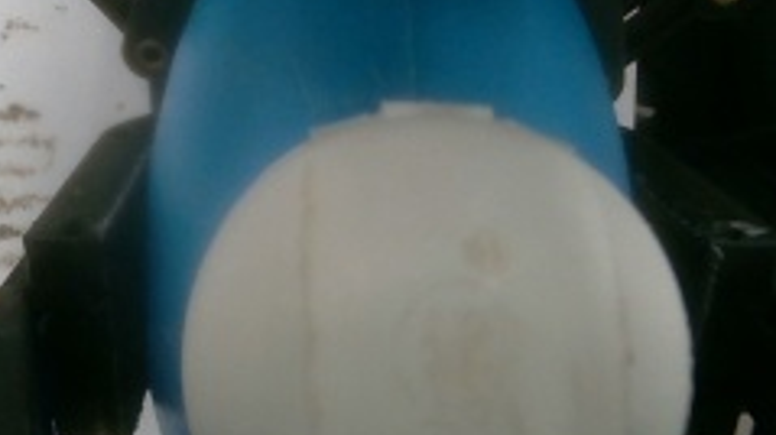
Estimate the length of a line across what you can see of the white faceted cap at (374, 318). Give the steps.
Actual span ≈ 3.9 cm
Edges: (189, 318), (683, 318)
Span in pixels = 683 - 189 = 494 px
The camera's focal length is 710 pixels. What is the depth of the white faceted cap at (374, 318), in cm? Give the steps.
Depth = focal length · actual span / span in pixels = 710 · 3.9 / 494 = 5.6 cm
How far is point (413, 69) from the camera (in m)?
0.064
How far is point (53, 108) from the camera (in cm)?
27.1
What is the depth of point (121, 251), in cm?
7.7
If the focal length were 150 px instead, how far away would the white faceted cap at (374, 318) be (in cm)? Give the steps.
Depth = focal length · actual span / span in pixels = 150 · 3.9 / 494 = 1.2 cm
